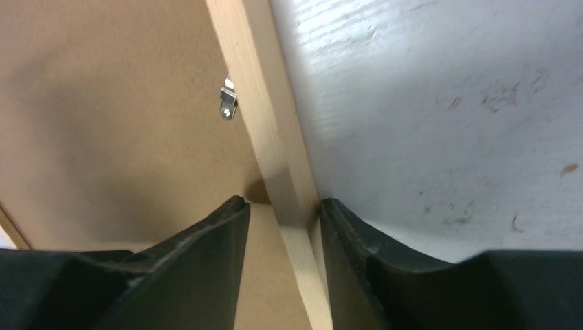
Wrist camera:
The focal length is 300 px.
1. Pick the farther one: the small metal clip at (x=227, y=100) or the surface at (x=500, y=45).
the small metal clip at (x=227, y=100)
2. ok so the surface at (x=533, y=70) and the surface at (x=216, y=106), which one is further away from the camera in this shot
the surface at (x=216, y=106)
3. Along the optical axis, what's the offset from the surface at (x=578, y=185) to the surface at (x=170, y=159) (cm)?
6 centimeters
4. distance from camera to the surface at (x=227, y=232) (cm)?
10 centimeters
